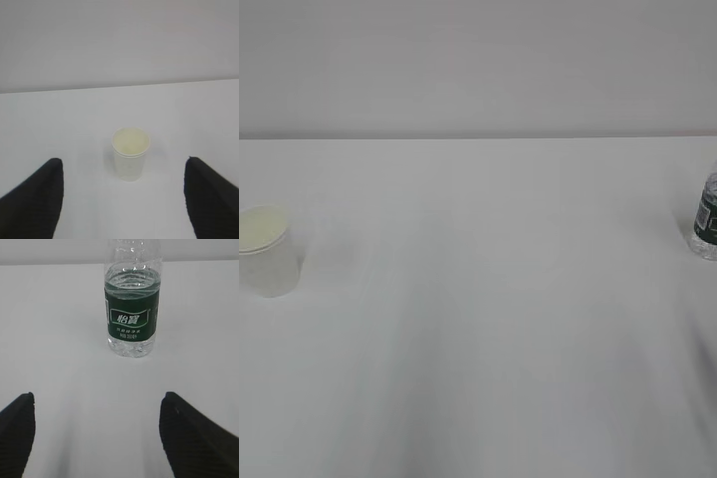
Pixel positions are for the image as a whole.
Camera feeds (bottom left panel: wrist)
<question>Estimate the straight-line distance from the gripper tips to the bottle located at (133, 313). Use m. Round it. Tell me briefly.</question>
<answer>0.15 metres from the fingertips.</answer>
